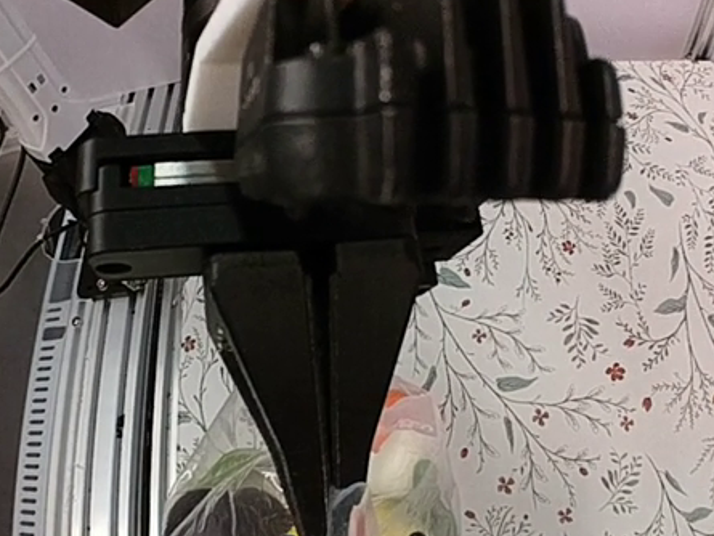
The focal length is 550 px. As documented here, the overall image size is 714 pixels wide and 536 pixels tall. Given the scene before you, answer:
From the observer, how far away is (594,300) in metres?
0.461

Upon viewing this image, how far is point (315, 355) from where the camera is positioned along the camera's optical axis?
116mm

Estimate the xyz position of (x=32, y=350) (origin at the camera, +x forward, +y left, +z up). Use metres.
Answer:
(0.490, 0.332, -0.084)

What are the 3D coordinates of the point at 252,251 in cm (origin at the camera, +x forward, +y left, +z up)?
(11.0, 2.1, 0.3)

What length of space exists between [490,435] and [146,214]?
0.370m

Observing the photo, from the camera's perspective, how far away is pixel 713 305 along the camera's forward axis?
0.443 m

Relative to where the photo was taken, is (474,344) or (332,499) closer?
(332,499)

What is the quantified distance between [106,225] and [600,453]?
0.411 meters

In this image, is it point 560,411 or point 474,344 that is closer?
point 560,411

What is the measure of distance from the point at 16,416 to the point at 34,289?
14.4cm

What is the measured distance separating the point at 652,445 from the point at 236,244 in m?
0.414

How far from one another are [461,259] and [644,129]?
0.287 metres

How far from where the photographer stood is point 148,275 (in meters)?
0.117

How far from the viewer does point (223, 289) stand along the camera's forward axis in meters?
0.107

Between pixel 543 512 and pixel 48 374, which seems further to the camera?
pixel 48 374

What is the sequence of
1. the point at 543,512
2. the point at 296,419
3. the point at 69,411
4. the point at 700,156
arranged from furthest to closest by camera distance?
1. the point at 700,156
2. the point at 69,411
3. the point at 543,512
4. the point at 296,419

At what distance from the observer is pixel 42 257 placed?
21.66 inches

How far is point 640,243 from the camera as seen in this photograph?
1.593ft

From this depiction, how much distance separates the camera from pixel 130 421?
0.446 metres

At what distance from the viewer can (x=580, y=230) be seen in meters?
0.499

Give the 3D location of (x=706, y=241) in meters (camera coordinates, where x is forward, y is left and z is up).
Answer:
(0.477, -0.354, 0.028)

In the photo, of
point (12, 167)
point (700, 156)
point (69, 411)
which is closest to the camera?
point (69, 411)

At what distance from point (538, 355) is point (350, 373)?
363 mm
